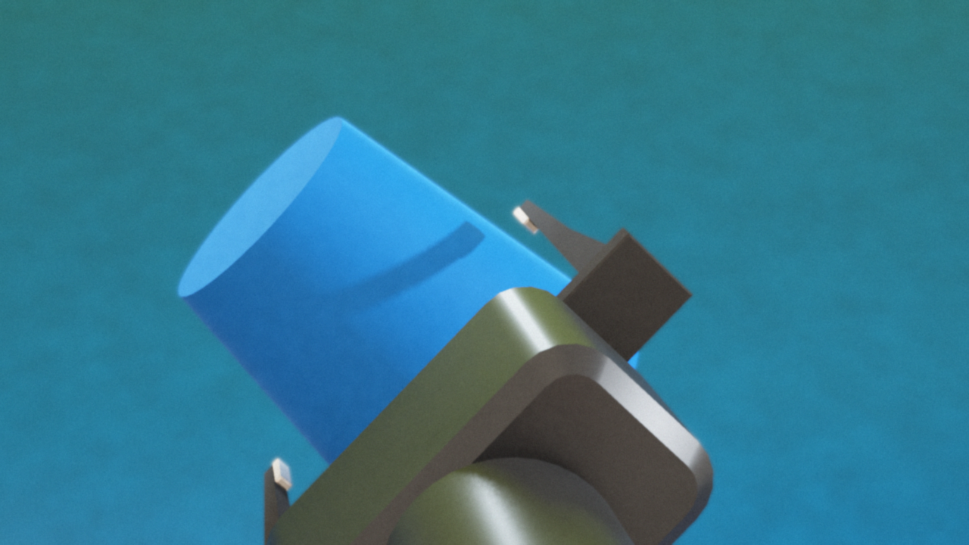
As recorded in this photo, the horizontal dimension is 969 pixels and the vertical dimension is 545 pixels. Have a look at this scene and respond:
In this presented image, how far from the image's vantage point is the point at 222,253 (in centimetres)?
45.2

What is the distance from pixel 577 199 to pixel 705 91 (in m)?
0.345

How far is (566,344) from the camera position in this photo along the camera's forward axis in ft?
1.028

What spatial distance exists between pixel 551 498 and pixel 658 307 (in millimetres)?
82

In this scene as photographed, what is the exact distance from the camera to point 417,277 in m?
0.438

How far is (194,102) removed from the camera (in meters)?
2.658

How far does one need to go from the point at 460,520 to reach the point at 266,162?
7.494 feet

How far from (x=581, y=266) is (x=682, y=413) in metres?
1.788

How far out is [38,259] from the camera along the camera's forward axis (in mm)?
2369

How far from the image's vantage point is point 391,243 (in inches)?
17.23

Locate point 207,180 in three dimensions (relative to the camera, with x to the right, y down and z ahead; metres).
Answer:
(-0.397, -0.132, 2.507)

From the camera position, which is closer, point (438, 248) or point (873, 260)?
point (438, 248)

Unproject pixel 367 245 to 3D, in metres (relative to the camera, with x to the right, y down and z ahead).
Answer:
(-0.029, -0.007, 0.435)

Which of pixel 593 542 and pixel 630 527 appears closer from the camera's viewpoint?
pixel 593 542

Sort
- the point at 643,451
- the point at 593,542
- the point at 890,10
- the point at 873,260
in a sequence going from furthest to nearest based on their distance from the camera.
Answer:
1. the point at 890,10
2. the point at 873,260
3. the point at 643,451
4. the point at 593,542

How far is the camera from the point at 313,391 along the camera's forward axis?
44.5cm

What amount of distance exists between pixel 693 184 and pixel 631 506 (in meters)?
2.216

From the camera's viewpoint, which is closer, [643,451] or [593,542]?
[593,542]

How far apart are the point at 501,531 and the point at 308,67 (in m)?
2.497

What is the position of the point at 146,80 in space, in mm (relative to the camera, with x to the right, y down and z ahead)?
(-521, -296, 2702)

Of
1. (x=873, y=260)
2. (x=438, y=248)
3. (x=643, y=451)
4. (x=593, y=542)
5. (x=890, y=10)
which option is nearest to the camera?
(x=593, y=542)

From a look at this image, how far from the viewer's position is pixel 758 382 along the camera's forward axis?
7.204 ft

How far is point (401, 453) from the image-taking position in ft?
1.076
